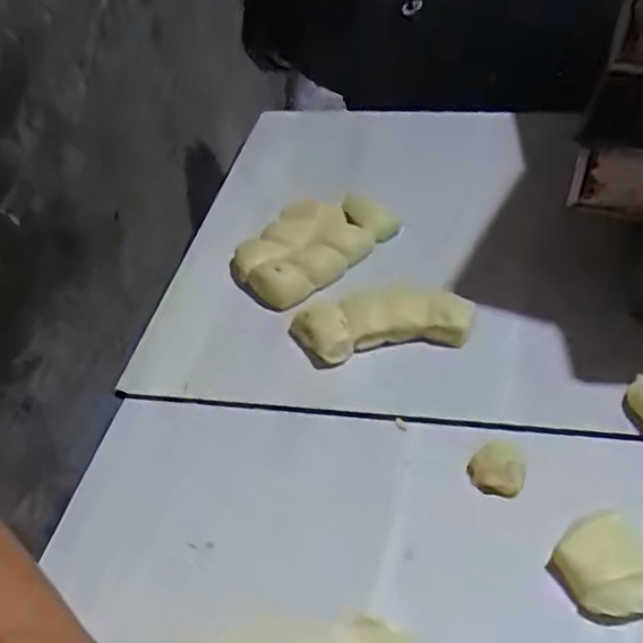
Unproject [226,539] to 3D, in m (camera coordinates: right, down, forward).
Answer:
(-0.084, 0.193, 0.611)

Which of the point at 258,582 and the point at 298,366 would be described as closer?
the point at 298,366

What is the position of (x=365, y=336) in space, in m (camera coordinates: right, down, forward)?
(0.032, 0.011, 0.513)

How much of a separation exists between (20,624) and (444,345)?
332 millimetres

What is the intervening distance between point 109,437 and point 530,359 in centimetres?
36.6

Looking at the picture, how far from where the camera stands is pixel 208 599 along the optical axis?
2.030ft

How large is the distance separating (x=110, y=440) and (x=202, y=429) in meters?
0.090

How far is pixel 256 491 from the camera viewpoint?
1.954ft

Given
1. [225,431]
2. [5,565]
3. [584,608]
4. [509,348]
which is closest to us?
[5,565]

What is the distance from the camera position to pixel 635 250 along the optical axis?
53.2 cm

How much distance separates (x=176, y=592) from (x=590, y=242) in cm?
46.1

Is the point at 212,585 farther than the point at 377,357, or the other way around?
the point at 212,585

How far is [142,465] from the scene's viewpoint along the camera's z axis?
24.24 inches

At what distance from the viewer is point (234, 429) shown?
58.5cm

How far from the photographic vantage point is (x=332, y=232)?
620 millimetres

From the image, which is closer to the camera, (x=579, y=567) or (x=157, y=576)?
(x=579, y=567)

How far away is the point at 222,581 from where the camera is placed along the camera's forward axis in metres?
0.616

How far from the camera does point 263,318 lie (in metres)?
0.561

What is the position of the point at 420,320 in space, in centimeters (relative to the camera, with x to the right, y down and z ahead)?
(7.3, 0.0, 51.7)

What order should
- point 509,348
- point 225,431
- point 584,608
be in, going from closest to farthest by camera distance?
point 584,608 < point 509,348 < point 225,431

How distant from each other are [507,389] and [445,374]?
4.4cm

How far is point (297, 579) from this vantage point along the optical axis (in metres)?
0.602

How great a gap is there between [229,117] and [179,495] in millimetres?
362
